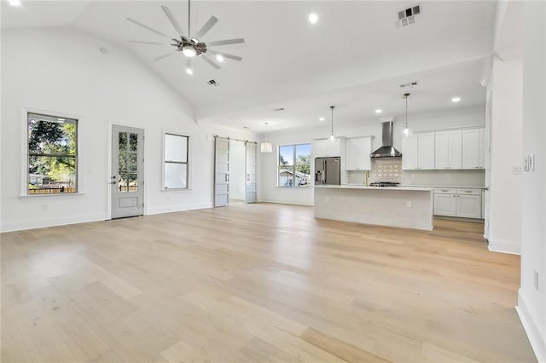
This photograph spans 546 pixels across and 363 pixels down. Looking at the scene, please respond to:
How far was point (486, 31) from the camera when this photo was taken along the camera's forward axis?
3.66 metres

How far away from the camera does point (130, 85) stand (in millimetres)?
6535

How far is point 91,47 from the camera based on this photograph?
5.81 meters

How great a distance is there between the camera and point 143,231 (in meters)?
4.84

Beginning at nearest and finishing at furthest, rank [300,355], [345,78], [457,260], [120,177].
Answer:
[300,355], [457,260], [345,78], [120,177]

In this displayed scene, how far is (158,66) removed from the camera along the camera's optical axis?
6.75 metres

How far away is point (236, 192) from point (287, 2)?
28.7 ft

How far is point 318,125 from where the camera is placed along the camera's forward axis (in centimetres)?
905

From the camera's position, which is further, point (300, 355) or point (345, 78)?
point (345, 78)

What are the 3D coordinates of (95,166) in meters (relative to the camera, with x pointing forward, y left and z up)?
(5.94, 4.27, 0.36)

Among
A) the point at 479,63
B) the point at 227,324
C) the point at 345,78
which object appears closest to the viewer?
the point at 227,324

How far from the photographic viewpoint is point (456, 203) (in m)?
6.31

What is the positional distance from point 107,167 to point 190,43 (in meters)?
4.35

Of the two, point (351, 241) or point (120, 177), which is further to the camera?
point (120, 177)

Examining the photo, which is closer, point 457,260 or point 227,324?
point 227,324

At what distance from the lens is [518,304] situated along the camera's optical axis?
1983 millimetres

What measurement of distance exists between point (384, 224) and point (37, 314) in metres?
5.61

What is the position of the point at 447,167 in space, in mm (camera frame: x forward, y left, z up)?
(6570, -4659, 376)

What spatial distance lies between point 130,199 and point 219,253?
4418 mm

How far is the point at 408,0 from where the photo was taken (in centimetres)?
357

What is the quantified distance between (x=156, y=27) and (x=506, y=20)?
19.3 feet

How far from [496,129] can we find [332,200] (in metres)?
3.47

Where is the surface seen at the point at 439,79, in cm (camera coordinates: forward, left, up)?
(472, -320, 196)
